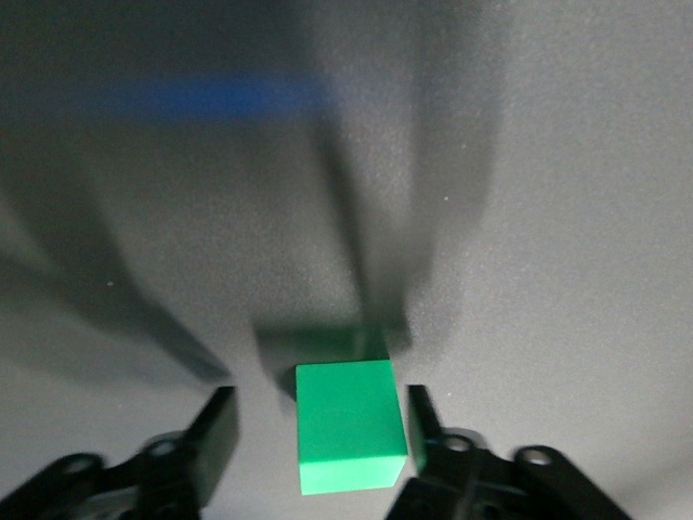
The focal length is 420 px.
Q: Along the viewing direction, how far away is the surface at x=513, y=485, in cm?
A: About 10.3cm
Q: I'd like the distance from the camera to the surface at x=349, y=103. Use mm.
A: About 81mm
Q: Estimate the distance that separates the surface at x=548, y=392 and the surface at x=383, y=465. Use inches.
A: About 3.8in
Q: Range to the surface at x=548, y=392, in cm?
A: About 19.1cm
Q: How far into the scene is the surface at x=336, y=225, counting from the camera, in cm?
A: About 10.5cm
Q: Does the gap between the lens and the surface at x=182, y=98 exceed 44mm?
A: Yes
